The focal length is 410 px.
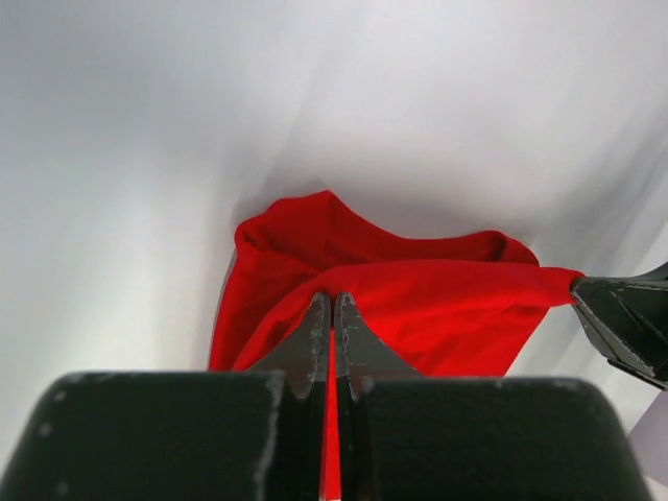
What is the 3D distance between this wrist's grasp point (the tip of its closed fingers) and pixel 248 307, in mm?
78

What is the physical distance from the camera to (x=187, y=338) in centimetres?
21.0

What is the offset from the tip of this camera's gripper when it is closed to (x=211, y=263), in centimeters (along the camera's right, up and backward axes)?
(-6.0, 1.3, -4.9)

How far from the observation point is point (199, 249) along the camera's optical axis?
193mm

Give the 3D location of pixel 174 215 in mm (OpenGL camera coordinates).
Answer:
(-72, 17, -181)

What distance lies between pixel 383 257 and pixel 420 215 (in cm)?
3.5

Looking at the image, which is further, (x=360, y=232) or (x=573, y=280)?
(x=573, y=280)

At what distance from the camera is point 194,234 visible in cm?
18.8

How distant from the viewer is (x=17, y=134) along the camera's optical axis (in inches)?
5.63

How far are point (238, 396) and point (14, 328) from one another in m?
0.19

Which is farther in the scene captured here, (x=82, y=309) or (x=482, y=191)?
(x=482, y=191)

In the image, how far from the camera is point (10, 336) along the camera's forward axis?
0.17m

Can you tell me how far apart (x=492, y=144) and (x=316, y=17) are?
0.452 ft

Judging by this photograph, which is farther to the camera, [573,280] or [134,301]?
[573,280]

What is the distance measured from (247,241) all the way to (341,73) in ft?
0.30

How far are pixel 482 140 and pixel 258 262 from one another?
0.16 meters

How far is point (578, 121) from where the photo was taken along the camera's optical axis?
11.29 inches

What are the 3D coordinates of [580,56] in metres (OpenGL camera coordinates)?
(0.157, 0.127, -0.260)

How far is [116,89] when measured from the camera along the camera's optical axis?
152 mm

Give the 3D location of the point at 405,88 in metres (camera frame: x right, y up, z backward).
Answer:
(0.035, 0.086, -0.210)

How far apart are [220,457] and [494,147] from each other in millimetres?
265

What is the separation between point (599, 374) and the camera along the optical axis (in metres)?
0.52

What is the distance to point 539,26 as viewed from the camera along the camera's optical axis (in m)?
0.23

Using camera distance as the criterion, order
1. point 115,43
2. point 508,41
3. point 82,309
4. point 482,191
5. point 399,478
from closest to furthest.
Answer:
point 399,478
point 115,43
point 82,309
point 508,41
point 482,191

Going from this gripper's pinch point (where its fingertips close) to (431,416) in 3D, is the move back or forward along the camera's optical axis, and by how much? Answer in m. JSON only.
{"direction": "back", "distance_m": 0.117}

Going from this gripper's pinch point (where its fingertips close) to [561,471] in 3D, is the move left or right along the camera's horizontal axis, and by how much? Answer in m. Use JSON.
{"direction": "right", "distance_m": 0.018}

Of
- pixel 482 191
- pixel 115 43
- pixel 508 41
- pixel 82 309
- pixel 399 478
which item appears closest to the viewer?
pixel 399 478
